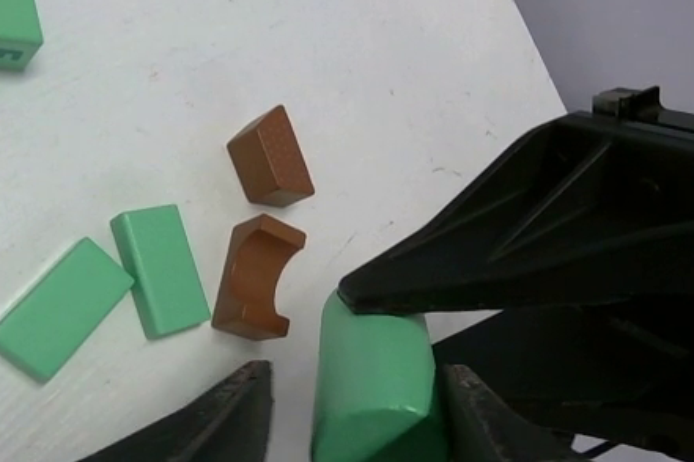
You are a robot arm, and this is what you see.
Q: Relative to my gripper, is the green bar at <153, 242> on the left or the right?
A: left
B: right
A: A: left
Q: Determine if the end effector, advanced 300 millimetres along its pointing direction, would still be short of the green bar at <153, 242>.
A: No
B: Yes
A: A: No
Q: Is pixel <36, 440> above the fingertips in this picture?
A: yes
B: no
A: B: no
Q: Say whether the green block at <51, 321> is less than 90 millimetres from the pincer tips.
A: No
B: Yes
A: A: No
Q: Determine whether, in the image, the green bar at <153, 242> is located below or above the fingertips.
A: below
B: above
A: B: above
